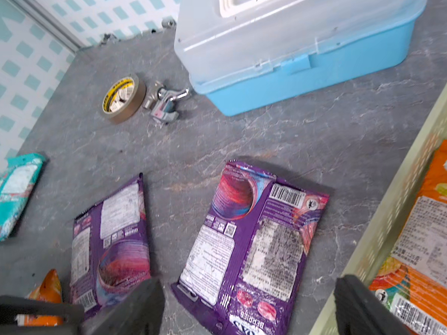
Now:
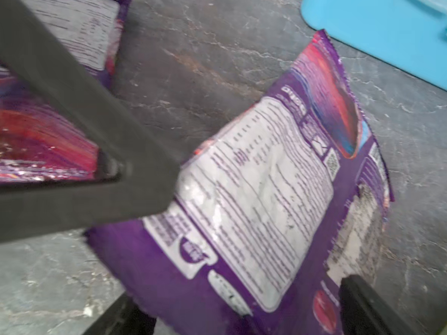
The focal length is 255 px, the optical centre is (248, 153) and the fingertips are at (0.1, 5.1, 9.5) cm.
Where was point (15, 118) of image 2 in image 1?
[115, 264]
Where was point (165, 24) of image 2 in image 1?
[161, 174]
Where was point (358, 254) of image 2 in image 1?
[263, 262]
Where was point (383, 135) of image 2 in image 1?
[296, 151]
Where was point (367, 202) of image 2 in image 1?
[267, 228]
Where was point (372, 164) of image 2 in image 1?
[270, 201]
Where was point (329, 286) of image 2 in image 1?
[245, 285]
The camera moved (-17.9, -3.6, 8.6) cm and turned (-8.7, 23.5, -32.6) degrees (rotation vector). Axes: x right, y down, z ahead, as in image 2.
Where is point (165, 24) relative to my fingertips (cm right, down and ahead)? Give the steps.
Same point in image 1: (161, 174)
Lens distortion: small
Without the rotation = (161, 174) rotated by (8.7, -23.5, 32.6) degrees = (35, 37)
Disparity in x = 35 - 165 = -130 px
Pixels from centre = 35 - 248 = -213 px
Depth = (focal length * move right - pixels from centre * move ahead) / disparity = (255 * (-17.9) - (-213) * 8.6) / (-130) = (-4564.5 - (-1831.8)) / (-130) = -2732.7 / (-130) = 21.0 cm
Right of the camera ≈ -6.9 cm
Down from the camera ≈ -9.9 cm
Offset = (right, down, depth) - fingertips = (-6.9, -9.9, 21.0) - (0.1, 5.1, 9.5) = (-7.0, -15.0, 11.5) cm
Between the fingers? no
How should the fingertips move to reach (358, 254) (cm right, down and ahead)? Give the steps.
Same point in image 1: (263, 262)
Lens distortion: small
Without the rotation = (263, 262) rotated by (8.7, -23.5, 32.6) degrees = (106, 189)
Disparity in x = 106 - 358 = -252 px
Pixels from centre = 106 - 248 = -142 px
Depth = (focal length * move right - pixels from centre * move ahead) / disparity = (255 * (-17.9) - (-142) * 8.6) / (-252) = (-4564.5 - (-1221.2)) / (-252) = -3343.3 / (-252) = 13.3 cm
Right of the camera ≈ 5.8 cm
Down from the camera ≈ 4.9 cm
Offset = (right, down, depth) - fingertips = (5.8, 4.9, 13.3) - (0.1, 5.1, 9.5) = (5.7, -0.2, 3.8) cm
Between the fingers? no
